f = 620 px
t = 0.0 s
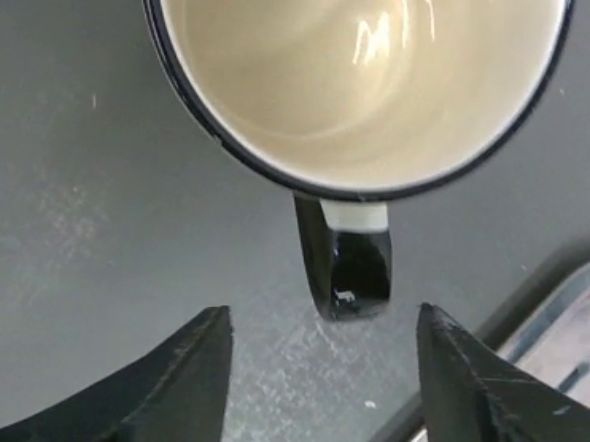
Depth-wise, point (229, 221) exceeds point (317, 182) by 0.085 m.
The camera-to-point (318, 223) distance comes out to 0.143 m.
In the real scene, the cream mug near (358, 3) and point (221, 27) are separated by 0.044 m, point to point.
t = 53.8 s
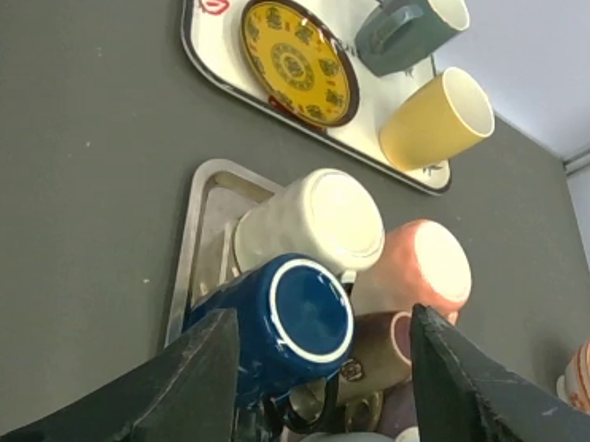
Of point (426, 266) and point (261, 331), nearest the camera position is point (261, 331).
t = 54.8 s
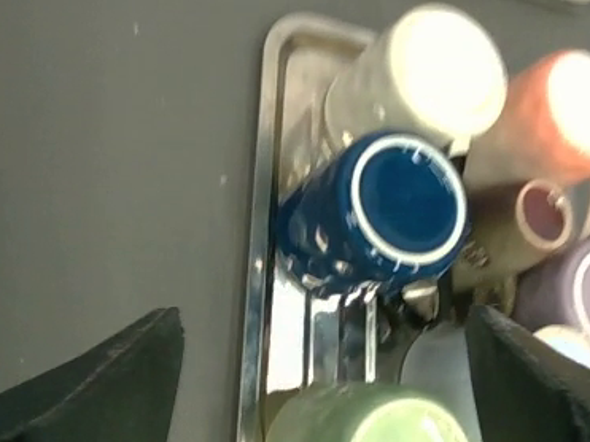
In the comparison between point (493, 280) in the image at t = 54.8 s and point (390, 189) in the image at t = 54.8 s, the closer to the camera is point (390, 189) in the image at t = 54.8 s.
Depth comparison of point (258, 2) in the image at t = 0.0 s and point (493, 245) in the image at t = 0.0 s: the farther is point (493, 245) in the image at t = 0.0 s.
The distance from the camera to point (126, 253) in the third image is 0.349 m.
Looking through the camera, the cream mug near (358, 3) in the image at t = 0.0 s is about 0.198 m away.
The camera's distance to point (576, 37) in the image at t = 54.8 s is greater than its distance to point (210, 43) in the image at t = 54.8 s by 0.139 m.
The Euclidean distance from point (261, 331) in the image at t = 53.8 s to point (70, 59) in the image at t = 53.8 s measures 0.254 m.
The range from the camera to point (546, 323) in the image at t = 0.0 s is 0.231 m.
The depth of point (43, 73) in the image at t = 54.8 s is 0.358 m.
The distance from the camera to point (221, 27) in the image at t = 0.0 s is 0.195 m.
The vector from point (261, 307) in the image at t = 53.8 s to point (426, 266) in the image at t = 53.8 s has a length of 0.169 m.
